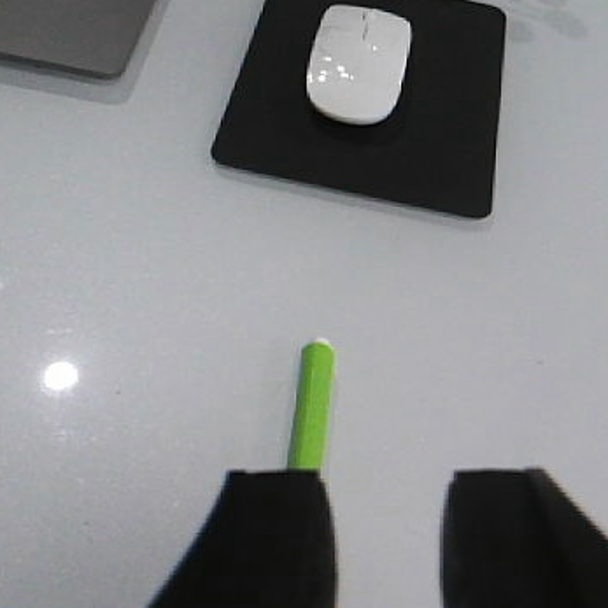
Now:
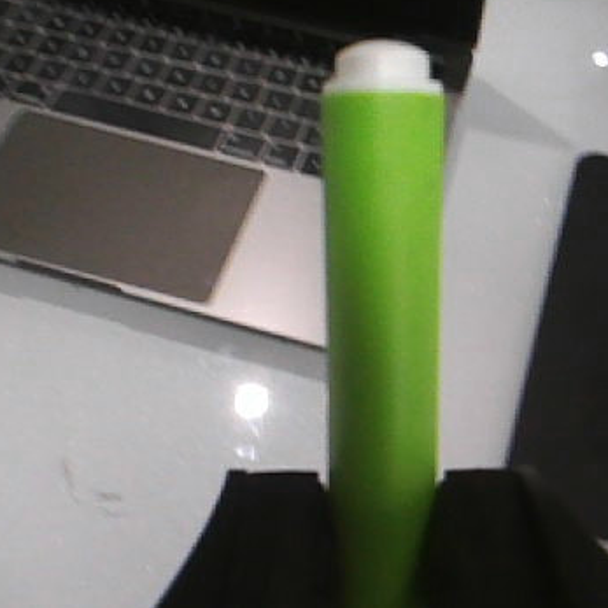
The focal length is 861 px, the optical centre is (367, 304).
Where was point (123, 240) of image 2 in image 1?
out of view
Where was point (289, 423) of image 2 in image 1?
[44, 118]
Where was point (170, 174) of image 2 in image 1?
out of view
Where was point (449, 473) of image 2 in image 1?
on the gripper
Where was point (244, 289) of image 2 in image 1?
[3, 32]
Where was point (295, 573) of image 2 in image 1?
on the gripper
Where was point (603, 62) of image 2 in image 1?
out of view
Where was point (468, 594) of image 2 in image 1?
on the gripper
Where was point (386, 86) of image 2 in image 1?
out of view
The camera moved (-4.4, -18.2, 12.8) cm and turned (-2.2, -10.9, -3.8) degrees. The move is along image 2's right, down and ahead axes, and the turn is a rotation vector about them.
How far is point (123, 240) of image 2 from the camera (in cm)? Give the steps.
Same point in image 1: out of view, so can't triangulate
Estimated depth ≈ 41.5 cm
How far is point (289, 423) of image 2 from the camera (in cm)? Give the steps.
Same point in image 1: (44, 118)
Lens distortion: small
Without the rotation = (44, 118) rotated by (2.2, 10.9, 3.8) degrees = (232, 78)
Shift in y = 78 − 423 = -345 px
Pixels from centre = 78 − 304 = -226 px
Depth = (focal length × move down − pixels from centre × move ahead) ÷ shift = (861 × (-18.2) − (-226) × 12.8) ÷ (-345) = (-15670.2 − (-2892.8)) ÷ (-345) = -12777.4 ÷ (-345) = 37.0 cm
